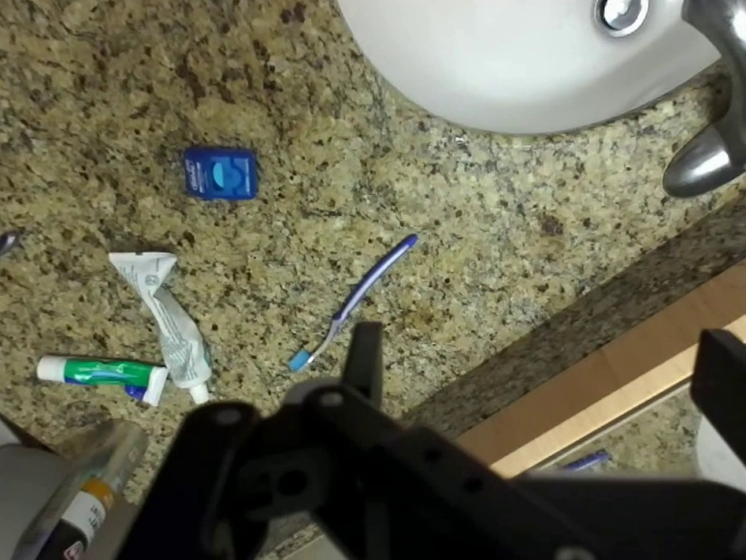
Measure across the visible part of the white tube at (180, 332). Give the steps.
True size ≈ 13.8 cm
Edge pixels: (140, 253), (206, 381)
Apparent size = √((206 − 140)² + (381 − 253)²) = 144 px
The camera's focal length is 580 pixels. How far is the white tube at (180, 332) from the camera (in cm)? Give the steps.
Distance from the camera = focal length × true size ÷ apparent size = 580 × 13.8 ÷ 144 = 55.6 cm
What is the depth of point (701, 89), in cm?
46.5
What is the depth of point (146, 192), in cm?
49.2
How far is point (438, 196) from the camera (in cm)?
50.2
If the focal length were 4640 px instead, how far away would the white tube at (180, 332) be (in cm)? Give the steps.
Distance from the camera = focal length × true size ÷ apparent size = 4640 × 13.8 ÷ 144 = 444.7 cm
